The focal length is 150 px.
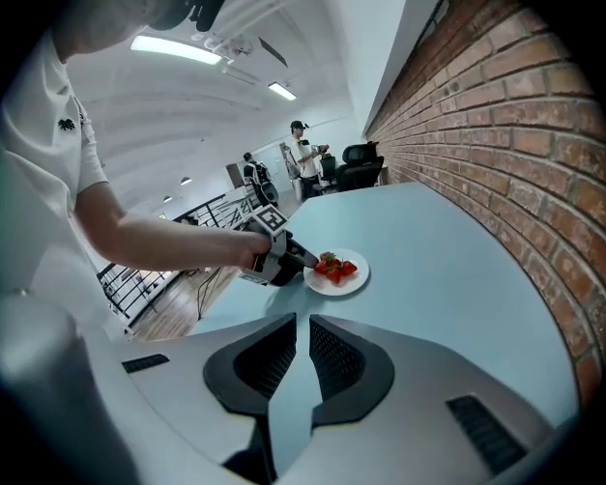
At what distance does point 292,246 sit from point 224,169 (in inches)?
243.67

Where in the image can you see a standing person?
(302, 148)

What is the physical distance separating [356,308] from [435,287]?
0.534 feet

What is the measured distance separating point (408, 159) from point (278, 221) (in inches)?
45.56

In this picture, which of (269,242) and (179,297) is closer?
(269,242)

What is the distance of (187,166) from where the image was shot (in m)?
4.288

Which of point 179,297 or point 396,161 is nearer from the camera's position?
point 396,161

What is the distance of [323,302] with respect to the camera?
0.285 m

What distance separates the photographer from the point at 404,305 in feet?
0.717

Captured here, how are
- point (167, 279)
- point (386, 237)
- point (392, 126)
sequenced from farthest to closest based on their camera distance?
point (167, 279)
point (392, 126)
point (386, 237)

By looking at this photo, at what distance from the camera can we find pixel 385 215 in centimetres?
51.5

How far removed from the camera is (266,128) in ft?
13.168

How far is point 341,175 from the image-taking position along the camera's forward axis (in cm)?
110.8

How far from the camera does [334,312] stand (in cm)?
25.8

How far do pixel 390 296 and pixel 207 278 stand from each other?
7.839 ft

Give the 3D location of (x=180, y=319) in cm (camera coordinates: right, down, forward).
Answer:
(-148.5, 93.1, 133.7)

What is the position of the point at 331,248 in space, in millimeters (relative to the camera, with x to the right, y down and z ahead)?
(89, 19, 443)

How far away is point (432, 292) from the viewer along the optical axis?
0.213 metres

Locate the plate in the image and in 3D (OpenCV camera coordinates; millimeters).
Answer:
[353, 280], at (106, 81, 295)
